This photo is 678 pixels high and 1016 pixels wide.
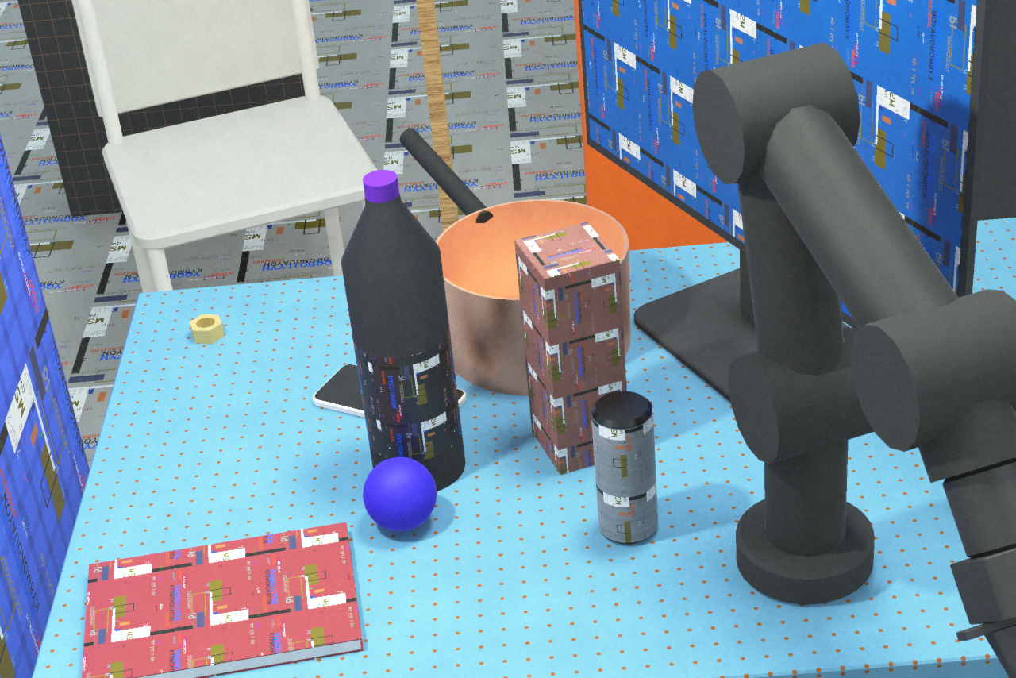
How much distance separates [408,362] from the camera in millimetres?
1558

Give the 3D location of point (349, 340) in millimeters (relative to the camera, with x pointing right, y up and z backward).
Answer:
(-169, -2, -1871)

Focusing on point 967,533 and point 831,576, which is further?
point 831,576

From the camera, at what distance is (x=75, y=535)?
163.0 centimetres

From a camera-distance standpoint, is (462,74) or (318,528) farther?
(462,74)

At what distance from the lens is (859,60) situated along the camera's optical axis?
4.878ft

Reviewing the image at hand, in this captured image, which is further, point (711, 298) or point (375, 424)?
point (711, 298)

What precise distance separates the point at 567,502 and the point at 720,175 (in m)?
0.396

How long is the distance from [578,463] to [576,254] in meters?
0.211

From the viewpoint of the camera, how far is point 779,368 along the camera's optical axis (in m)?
1.379

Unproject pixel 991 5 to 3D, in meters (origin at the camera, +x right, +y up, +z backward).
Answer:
(0.366, 0.252, -1.329)

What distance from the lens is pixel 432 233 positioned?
3820 millimetres

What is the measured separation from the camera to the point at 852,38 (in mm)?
1485

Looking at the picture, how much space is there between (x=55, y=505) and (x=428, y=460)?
573mm

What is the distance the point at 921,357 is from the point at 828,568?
0.356 meters

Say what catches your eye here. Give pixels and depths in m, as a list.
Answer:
- nut [206, 329]: 1.883 m
- book [223, 606]: 1.508 m

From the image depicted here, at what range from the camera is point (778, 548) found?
1.479 m

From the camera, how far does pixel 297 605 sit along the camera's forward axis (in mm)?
1502
